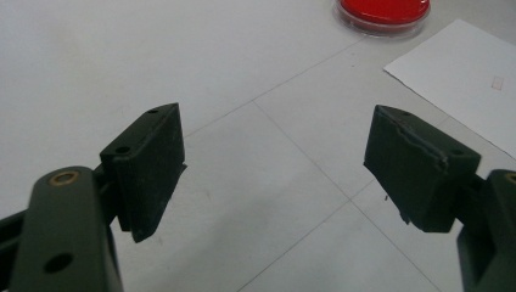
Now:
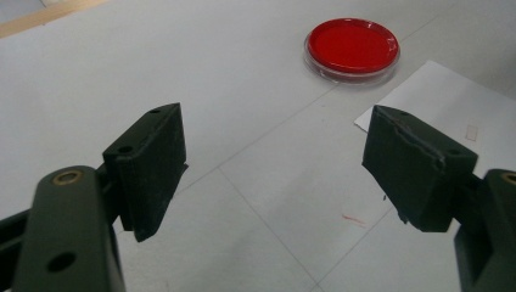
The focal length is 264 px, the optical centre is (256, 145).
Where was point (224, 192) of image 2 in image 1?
[259, 122]
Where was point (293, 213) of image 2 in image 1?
[326, 142]
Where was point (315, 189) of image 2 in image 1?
[347, 123]
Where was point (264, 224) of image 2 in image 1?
[299, 150]
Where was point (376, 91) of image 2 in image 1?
[405, 44]
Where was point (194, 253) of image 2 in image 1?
[232, 171]
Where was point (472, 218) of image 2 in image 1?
on the gripper
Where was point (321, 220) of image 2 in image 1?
[353, 149]
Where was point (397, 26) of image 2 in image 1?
out of view
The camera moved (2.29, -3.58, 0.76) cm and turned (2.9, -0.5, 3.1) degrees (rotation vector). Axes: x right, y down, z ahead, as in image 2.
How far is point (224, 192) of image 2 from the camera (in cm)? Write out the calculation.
In image 1: (259, 122)
Lens distortion: small
Without the rotation = (259, 122) rotated by (-2.9, 0.5, -3.1) degrees = (260, 135)
Shift in y = 135 - 192 = -57 px
Pixels from centre = 135 - 145 = -10 px
Depth = (focal length · move down - pixels from centre · move ahead) / shift = (264 · (-3.58) - (-10) · 0.76) / (-57) = (-945.12 - (-7.6)) / (-57) = -937.52 / (-57) = 16.4 cm
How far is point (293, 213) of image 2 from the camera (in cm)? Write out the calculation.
In image 1: (326, 142)
Lens distortion: small
Without the rotation = (326, 142) rotated by (-2.9, 0.5, -3.1) degrees = (329, 152)
Shift in y = 152 - 213 = -61 px
Pixels from centre = 152 - 145 = 7 px
Depth = (focal length · move down - pixels from centre · move ahead) / shift = (264 · (-3.58) - 7 · 0.76) / (-61) = (-945.12 - 5.32) / (-61) = -950.44 / (-61) = 15.6 cm
